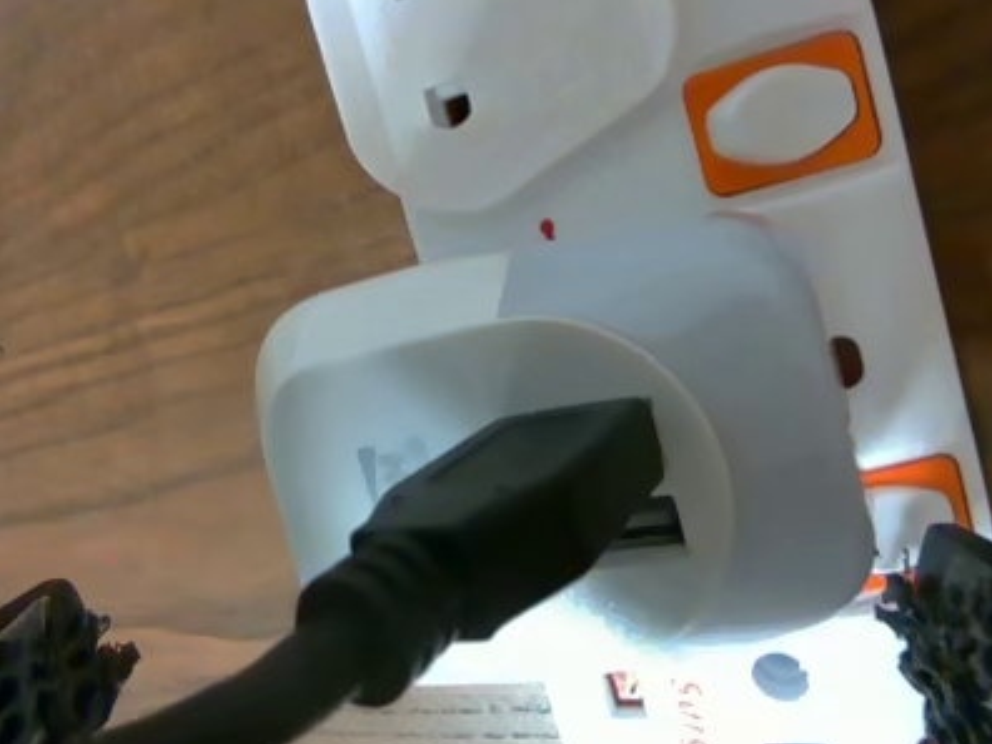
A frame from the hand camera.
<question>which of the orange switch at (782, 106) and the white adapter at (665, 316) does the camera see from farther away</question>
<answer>The more distant is the orange switch.</answer>
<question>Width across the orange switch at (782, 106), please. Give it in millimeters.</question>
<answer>It's about 21 mm across.</answer>
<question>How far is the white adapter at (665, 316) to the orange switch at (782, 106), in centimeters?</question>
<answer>Roughly 3.8 cm.</answer>
